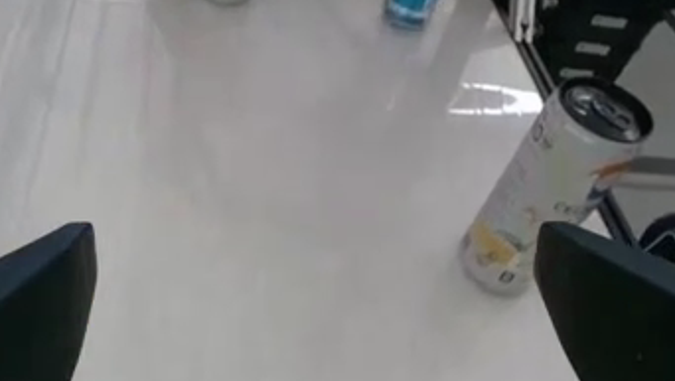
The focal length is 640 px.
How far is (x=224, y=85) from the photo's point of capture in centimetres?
55.1

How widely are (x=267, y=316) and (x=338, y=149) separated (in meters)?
0.174

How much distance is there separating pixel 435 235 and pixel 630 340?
0.408 metres

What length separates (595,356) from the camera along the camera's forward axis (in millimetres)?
99

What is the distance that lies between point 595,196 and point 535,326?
0.367 ft

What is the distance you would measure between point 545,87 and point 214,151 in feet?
1.172

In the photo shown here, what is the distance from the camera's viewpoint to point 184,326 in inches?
15.41

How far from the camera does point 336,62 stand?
611 millimetres

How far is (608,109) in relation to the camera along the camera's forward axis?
1.255ft

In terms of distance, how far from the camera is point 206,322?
0.398 meters

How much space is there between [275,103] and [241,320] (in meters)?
0.214

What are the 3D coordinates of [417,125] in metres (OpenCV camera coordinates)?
(0.069, -0.059, 0.579)

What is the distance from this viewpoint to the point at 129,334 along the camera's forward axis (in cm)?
37.9

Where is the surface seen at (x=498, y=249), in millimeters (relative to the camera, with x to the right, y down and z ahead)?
(106, 39, 448)

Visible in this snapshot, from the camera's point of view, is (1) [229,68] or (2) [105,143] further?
(1) [229,68]

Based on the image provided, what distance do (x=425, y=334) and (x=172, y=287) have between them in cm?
16.7

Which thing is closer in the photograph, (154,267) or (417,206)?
(154,267)

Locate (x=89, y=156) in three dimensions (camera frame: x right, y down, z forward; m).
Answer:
(-0.185, -0.025, 0.460)

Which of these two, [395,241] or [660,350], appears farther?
[395,241]

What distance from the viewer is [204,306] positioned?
405 mm

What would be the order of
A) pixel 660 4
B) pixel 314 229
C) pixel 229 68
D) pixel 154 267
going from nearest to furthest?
1. pixel 154 267
2. pixel 314 229
3. pixel 229 68
4. pixel 660 4

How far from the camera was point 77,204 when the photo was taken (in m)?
0.429

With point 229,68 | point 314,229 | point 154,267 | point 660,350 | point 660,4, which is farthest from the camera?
point 660,4
